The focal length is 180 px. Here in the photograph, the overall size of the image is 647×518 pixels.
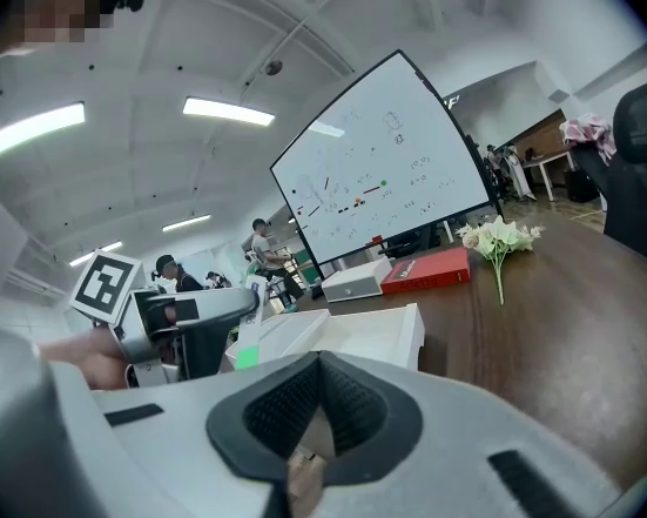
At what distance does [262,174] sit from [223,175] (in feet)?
3.470

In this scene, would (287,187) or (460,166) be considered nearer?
(460,166)

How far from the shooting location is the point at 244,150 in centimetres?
352.2

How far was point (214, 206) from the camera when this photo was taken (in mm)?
4799

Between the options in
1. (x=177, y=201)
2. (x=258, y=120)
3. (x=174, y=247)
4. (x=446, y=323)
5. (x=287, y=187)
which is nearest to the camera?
(x=446, y=323)

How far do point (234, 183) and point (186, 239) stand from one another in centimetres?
210.9

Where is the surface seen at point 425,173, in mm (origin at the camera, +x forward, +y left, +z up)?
(759, -500, 421)

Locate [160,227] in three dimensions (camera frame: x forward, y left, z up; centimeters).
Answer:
(370.0, 437.3, 89.1)

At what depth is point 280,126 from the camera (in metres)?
3.191

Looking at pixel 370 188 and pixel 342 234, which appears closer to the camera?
pixel 370 188

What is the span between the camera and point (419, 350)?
0.842 ft

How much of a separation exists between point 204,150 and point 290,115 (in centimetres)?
188.3

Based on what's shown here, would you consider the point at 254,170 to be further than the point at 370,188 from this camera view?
Yes

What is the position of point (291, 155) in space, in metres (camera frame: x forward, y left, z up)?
(1.179, 0.226, 0.753)

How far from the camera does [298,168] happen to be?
1188mm

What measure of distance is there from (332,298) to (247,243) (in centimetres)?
549.8

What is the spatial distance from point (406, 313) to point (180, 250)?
568.8 cm

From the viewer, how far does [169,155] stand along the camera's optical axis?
244.3 centimetres

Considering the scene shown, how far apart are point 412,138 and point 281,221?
4061 millimetres

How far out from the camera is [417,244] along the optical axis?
5.698 feet

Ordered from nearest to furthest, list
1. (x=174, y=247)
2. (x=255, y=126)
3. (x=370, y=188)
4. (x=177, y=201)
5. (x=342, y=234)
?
1. (x=370, y=188)
2. (x=342, y=234)
3. (x=255, y=126)
4. (x=177, y=201)
5. (x=174, y=247)

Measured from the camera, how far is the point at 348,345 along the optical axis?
0.341m

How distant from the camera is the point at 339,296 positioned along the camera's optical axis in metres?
0.649
